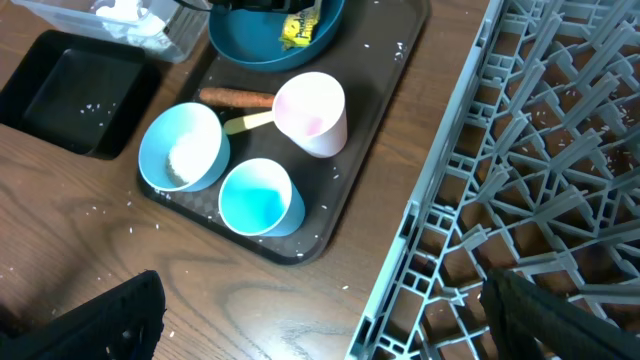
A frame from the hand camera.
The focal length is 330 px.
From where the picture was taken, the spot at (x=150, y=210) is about 446 mm away.
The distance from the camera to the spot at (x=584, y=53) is 352 mm.
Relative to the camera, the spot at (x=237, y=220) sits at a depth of 329 mm.
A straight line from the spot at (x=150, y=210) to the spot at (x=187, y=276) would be 113 mm long.
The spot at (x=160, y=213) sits 440 mm from the camera.
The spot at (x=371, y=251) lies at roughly 357 mm from the camera.
